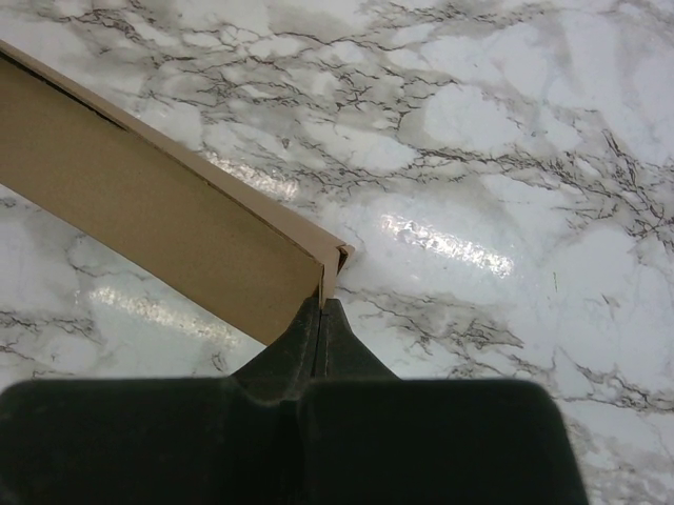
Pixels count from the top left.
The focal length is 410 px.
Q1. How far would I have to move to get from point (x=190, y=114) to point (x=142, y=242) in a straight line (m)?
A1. 0.129

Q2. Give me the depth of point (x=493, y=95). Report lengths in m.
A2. 0.273

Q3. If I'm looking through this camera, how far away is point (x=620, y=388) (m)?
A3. 0.279

